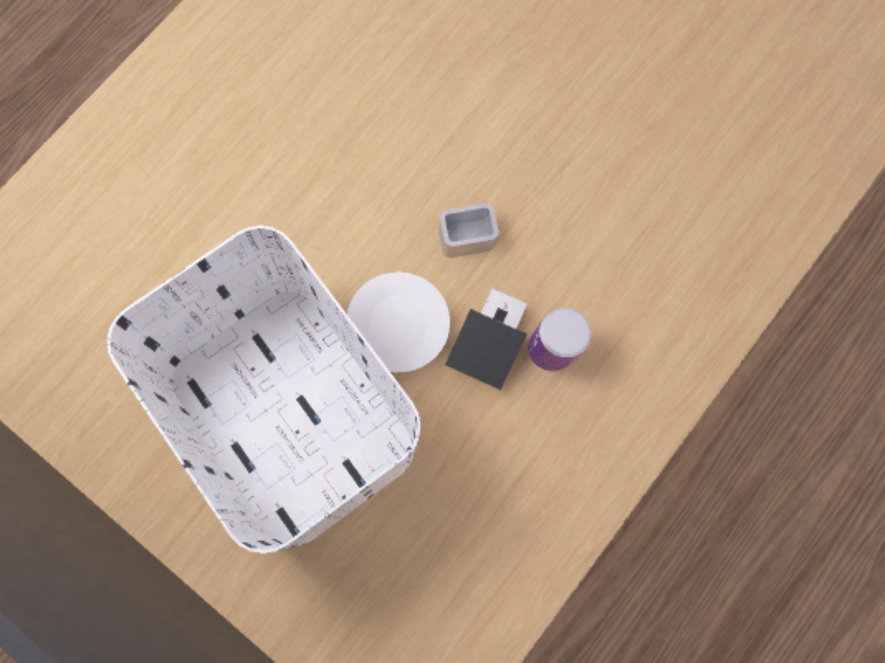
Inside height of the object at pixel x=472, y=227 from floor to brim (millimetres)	46 mm
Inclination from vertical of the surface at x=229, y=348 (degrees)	90°
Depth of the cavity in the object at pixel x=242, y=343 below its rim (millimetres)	270 mm
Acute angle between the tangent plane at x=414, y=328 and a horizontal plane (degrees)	0°
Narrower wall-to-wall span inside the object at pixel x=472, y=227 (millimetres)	46 mm
